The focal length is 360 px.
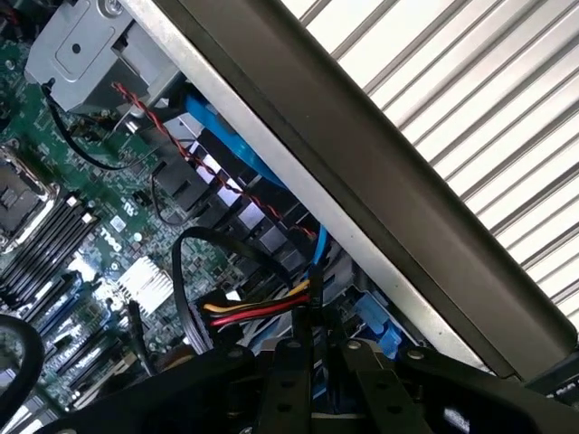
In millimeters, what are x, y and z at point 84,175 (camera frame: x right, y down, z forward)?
(-193, -43, 334)

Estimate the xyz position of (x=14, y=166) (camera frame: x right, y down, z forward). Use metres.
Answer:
(-0.263, -0.052, 0.337)

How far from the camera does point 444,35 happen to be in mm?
285

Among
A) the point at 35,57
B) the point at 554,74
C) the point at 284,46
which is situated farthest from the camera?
the point at 554,74

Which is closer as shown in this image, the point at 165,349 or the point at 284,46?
the point at 284,46

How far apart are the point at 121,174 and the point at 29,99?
112 mm

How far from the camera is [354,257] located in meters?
0.152

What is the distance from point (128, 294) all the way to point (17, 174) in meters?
0.158

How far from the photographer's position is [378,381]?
3.38 inches

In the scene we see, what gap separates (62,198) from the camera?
33.9 centimetres

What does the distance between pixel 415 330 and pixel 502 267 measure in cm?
4.7

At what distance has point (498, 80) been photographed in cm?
28.5

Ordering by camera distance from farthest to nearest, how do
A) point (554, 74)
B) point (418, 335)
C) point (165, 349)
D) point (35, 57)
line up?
point (165, 349) → point (554, 74) → point (35, 57) → point (418, 335)

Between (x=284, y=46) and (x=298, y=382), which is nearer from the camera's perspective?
(x=298, y=382)

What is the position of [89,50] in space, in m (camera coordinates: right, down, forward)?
(-0.128, -0.109, 0.225)

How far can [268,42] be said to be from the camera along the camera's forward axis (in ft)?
0.461

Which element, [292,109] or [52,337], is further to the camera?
[52,337]

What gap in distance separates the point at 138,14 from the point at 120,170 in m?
0.204

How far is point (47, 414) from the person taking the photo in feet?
1.247

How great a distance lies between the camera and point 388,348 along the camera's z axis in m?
0.187

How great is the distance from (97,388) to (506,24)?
1.649ft

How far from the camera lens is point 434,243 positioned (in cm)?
14.4

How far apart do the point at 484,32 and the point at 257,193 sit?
0.228 m
